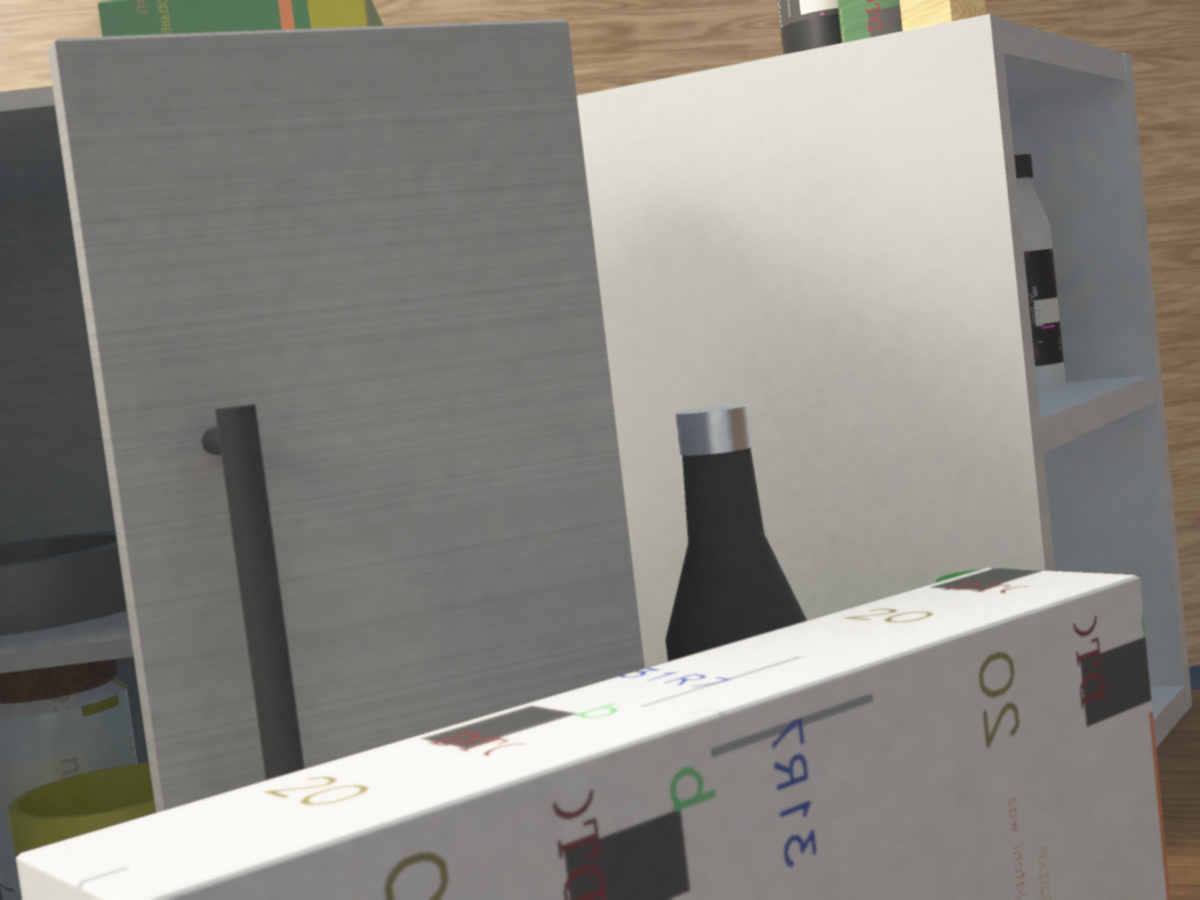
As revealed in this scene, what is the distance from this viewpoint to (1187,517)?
14.023ft

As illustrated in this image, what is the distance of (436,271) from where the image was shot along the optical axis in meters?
0.52

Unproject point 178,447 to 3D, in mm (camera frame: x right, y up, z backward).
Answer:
(-121, 1, -491)

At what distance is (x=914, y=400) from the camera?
813mm

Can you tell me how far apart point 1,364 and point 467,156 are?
37.5cm

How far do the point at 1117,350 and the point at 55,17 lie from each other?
3.10 m

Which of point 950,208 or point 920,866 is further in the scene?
point 950,208

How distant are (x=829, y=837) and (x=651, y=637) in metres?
0.51

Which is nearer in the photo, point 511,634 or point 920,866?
point 920,866

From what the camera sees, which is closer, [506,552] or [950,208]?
[506,552]

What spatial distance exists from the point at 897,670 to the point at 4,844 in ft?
1.52

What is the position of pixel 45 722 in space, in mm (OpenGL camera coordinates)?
(-230, -113, -709)

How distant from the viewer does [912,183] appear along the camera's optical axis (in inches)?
31.47

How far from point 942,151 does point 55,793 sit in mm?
475

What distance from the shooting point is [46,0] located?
11.805 ft

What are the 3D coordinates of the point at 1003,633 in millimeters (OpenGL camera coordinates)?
(102, -46, -431)

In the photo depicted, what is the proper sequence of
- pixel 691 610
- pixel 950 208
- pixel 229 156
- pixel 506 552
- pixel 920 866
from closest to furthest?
pixel 920 866 < pixel 229 156 < pixel 506 552 < pixel 691 610 < pixel 950 208

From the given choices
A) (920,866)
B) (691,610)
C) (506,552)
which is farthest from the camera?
(691,610)

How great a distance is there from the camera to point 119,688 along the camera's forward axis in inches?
29.06

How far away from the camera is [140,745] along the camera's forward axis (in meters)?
0.82

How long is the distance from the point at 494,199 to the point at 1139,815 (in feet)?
0.86

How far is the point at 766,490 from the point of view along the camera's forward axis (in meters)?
0.86

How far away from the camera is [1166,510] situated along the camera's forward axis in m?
1.00
